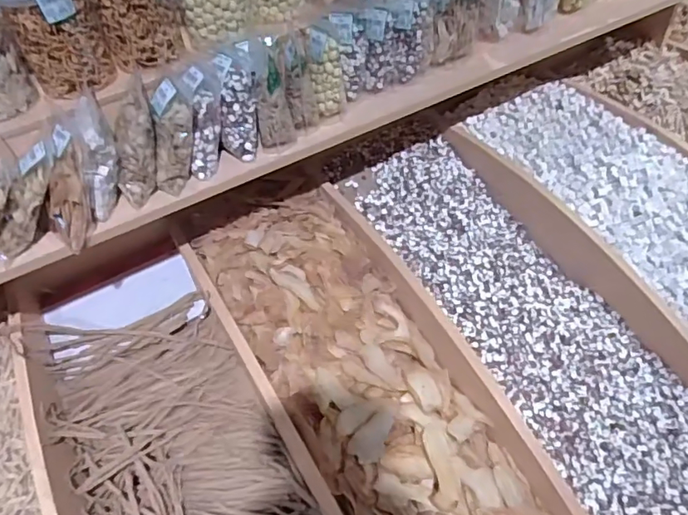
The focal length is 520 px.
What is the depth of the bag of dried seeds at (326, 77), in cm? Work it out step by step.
Edge pixels: (318, 26), (330, 117)
Real span ≈ 11.5 cm
Span in pixels = √((330 − 318)² + (117 − 26)²) = 92 px
Distance = focal length × real span / span in pixels = 520 × 11.5 / 92 = 65.0 cm
